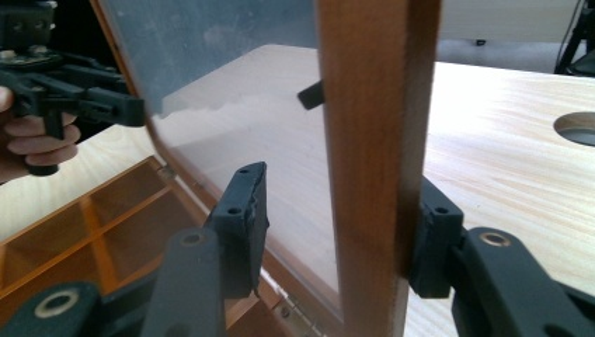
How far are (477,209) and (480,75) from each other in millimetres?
209

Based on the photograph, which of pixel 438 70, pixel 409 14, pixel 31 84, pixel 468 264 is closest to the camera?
pixel 409 14

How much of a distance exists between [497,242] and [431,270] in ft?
0.055

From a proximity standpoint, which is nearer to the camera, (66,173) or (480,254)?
(480,254)

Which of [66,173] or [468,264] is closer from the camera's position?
[468,264]

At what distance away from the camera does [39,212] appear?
14.06 inches

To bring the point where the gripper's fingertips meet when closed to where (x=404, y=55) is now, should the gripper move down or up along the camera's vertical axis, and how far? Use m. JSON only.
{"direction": "up", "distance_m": 0.025}

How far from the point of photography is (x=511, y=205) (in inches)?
8.25

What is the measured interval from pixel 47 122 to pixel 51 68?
2.34 inches

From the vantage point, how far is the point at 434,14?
0.049 m

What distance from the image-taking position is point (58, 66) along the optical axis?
0.259 meters

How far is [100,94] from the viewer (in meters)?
0.224

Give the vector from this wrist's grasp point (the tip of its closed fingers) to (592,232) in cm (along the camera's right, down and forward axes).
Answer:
(16.9, 3.2, 7.0)

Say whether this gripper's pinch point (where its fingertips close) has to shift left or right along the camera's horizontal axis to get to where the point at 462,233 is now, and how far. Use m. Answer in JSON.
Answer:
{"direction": "right", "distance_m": 0.031}

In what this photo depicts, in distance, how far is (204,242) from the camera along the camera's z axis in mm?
67

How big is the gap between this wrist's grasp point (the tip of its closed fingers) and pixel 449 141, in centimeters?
21.1

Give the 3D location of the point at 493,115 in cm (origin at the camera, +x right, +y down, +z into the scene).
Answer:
(18.7, -5.0, 28.8)

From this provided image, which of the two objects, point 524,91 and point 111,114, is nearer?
point 111,114

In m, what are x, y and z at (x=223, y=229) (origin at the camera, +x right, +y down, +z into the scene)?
(-0.018, 0.015, 0.073)

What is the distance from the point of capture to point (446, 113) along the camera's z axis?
1.013ft

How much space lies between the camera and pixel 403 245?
0.241 feet

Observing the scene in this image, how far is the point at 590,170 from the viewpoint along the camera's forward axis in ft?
0.708

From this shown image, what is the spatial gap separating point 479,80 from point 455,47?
2046mm

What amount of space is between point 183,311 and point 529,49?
2.303 meters

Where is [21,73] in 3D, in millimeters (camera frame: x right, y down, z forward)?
(-204, -70, 225)

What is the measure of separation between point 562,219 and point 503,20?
6.178ft

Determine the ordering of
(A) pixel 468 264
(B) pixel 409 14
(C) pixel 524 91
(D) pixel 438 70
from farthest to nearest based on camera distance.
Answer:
(D) pixel 438 70
(C) pixel 524 91
(A) pixel 468 264
(B) pixel 409 14
